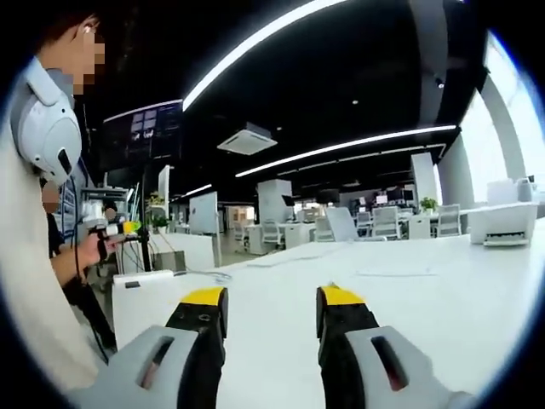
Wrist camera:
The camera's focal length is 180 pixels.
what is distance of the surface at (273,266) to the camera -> 2.2 ft
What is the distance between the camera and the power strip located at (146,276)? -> 1.5 ft
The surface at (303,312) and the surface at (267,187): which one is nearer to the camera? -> the surface at (303,312)
